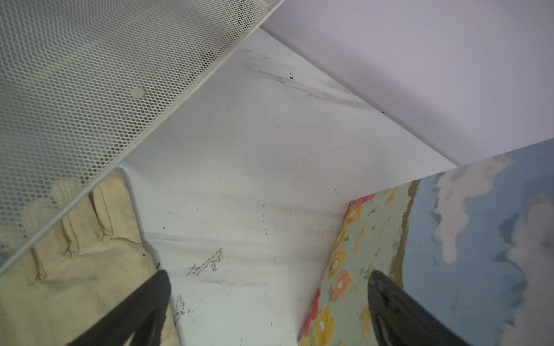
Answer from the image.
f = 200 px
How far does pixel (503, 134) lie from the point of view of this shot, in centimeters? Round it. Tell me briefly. Seen from the camera, pixel (503, 134) lies at a depth of 39 centimeters.
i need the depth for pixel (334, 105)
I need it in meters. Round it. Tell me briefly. The range from the camera to pixel (334, 105) is 0.41 meters.
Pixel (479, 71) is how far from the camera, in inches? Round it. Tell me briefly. Pixel (479, 71) lies at roughly 13 inches from the camera.
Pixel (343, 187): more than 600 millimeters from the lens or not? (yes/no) no
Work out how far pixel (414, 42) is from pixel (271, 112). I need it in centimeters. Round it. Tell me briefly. Straight-line distance, pixel (414, 42) to pixel (271, 112): 28 centimeters.
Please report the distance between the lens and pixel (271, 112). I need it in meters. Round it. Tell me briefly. From where the picture was taken, pixel (271, 112) is about 0.36 meters away.
